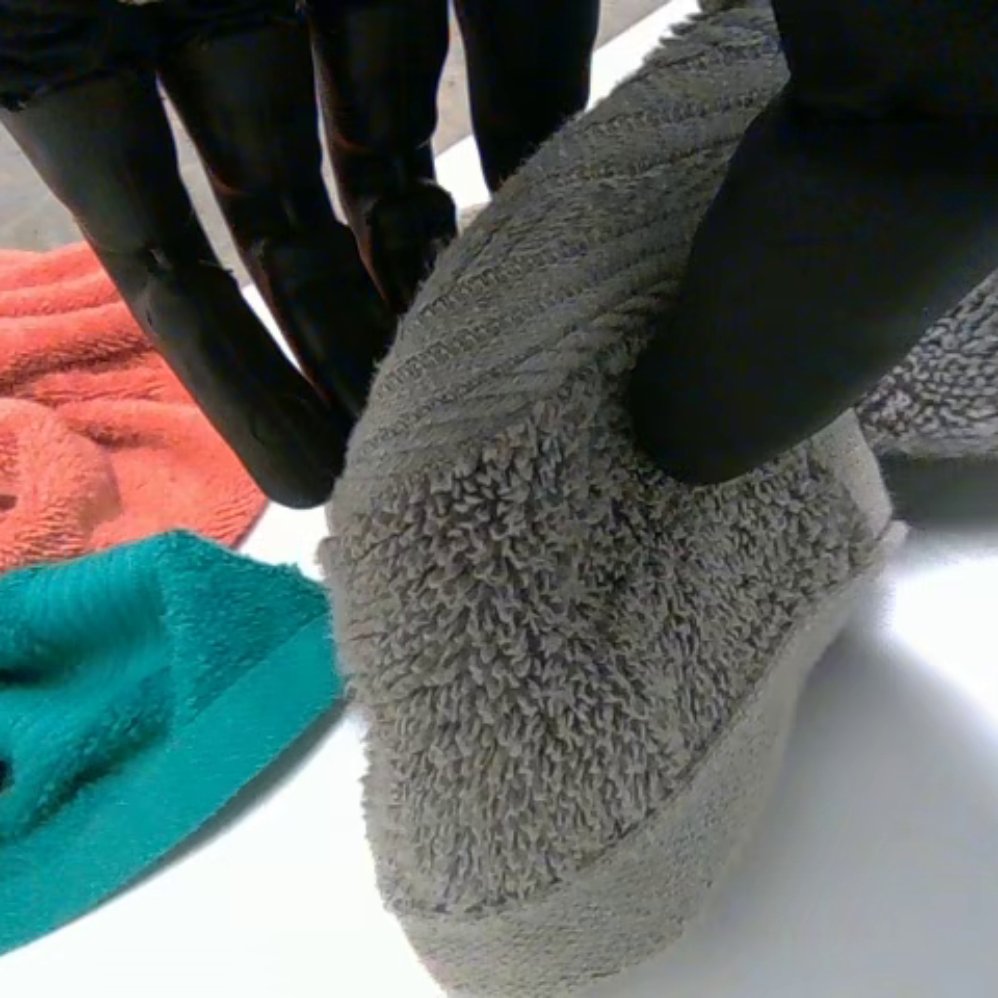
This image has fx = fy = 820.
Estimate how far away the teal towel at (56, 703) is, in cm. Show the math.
Actual size ≈ 8.5 cm
Opposite edges: (24, 570), (103, 899)
Size in pixels = √((103 − 24)² + (899 − 570)²) = 338 px
Distance = focal length × actual size / size in pixels = 820 × 8.5 / 338 = 20.6 cm
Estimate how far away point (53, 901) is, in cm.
18.8
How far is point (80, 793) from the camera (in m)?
0.209
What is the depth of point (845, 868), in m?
0.118
